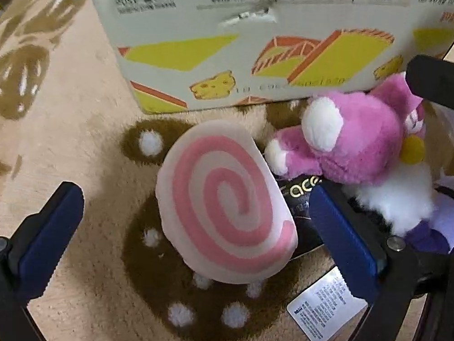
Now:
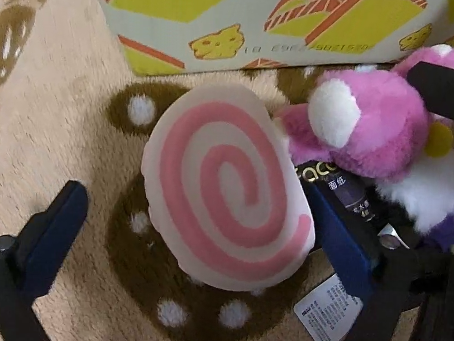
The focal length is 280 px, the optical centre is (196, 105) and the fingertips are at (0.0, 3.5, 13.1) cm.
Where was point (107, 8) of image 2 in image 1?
[122, 60]
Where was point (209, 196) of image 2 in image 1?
[211, 208]
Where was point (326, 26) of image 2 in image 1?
[304, 67]
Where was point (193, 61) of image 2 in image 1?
[194, 101]
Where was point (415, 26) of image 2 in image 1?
[386, 58]
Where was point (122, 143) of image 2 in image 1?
[135, 171]
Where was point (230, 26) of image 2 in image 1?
[223, 72]
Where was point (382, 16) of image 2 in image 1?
[353, 53]
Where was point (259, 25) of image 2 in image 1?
[247, 70]
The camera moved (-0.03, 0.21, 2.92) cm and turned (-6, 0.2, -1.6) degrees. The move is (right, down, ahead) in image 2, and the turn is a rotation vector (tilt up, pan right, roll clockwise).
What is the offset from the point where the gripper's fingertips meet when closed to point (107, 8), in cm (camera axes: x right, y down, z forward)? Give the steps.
Same point in image 1: (122, 60)
Lens distortion: too large to triangulate
Depth by eye: about 11.2 cm
Right of the camera: about -3.8 cm
Down from the camera: about -4.2 cm
From the fingertips = (right, down, depth) - fingertips = (-3.8, -4.2, 11.2) - (0.0, 3.5, 13.1) = (-3.8, -7.7, -1.9) cm
Would the fingertips close on that exact spot? no
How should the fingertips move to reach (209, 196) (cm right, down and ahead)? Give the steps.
Same point in image 1: (211, 208)
Lens distortion: too large to triangulate
Depth by eye: about 8.7 cm
Right of the camera = (x - centre x) * depth / focal length = (209 - 196) * 8.7 / 280 = 0.4 cm
Down from the camera = (y - centre y) * depth / focal length = (196 - 105) * 8.7 / 280 = 2.8 cm
From the fingertips = (right, down, depth) - fingertips = (0.4, 2.8, 8.7) - (0.0, 3.5, 13.1) = (0.4, -0.7, -4.4) cm
Would the fingertips close on that exact spot? maybe
